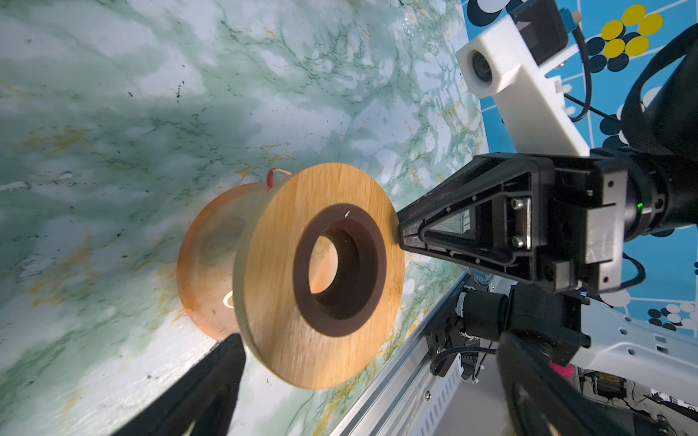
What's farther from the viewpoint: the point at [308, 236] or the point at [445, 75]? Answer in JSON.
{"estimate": "point at [445, 75]"}
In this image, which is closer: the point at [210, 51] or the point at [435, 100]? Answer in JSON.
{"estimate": "point at [210, 51]"}
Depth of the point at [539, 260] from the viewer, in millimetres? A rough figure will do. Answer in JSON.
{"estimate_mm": 138}
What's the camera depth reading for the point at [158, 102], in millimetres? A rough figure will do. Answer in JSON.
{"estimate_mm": 168}
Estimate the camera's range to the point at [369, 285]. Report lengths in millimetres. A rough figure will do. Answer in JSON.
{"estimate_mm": 145}
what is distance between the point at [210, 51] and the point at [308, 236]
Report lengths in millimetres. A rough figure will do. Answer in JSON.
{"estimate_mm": 160}
